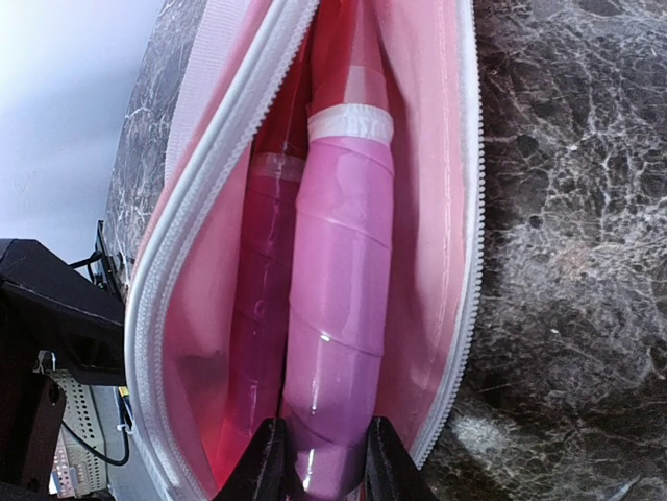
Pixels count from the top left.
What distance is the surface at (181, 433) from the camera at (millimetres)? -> 86 millimetres
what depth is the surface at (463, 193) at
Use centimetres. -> 8 centimetres
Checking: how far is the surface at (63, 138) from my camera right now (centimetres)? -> 44 centimetres
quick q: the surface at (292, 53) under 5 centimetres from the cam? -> no
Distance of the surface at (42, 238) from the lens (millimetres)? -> 473 millimetres
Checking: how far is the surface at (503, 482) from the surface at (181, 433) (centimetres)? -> 9 centimetres
